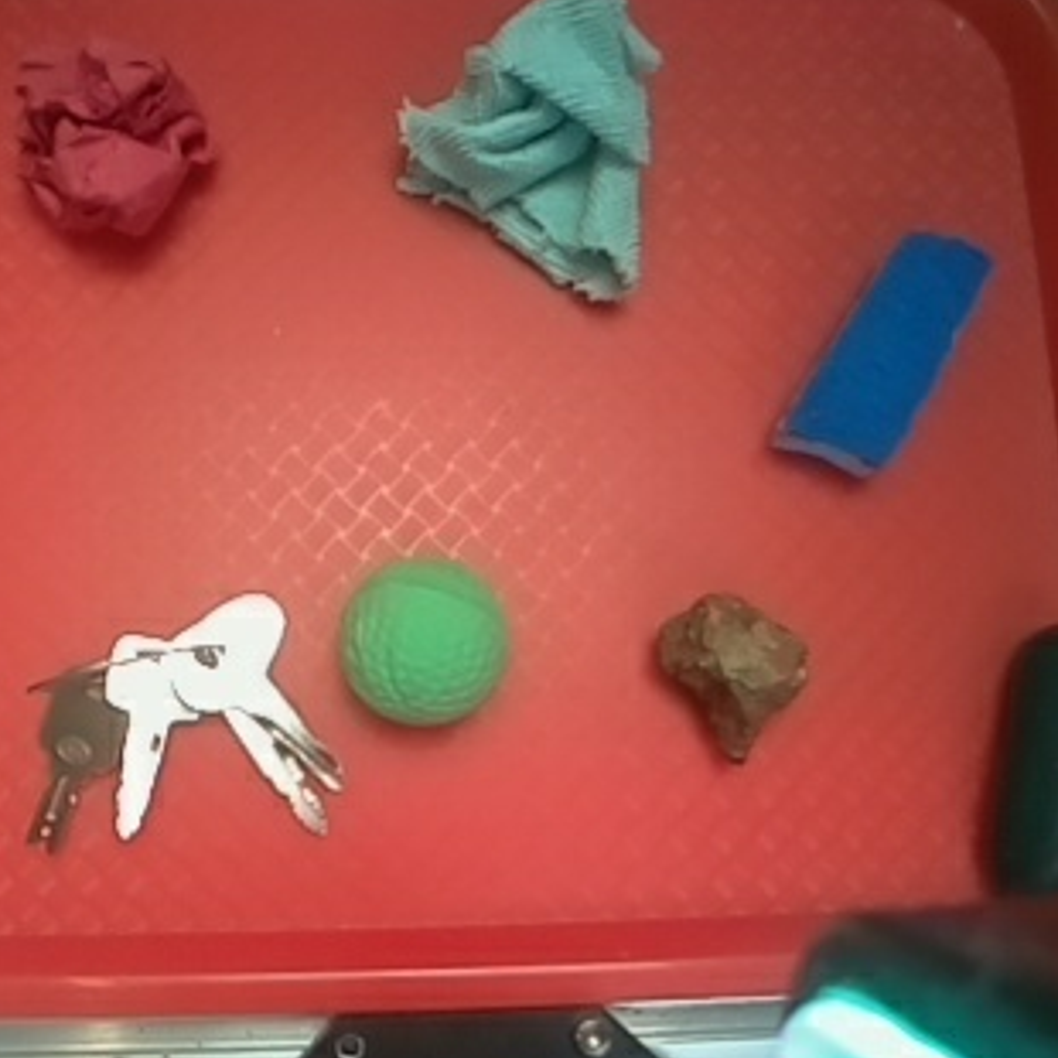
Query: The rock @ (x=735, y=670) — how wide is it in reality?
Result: Approx. 3.5cm.
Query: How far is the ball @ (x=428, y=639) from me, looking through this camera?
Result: Approx. 25.8cm.
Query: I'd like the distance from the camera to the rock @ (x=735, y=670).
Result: Approx. 27.5cm.
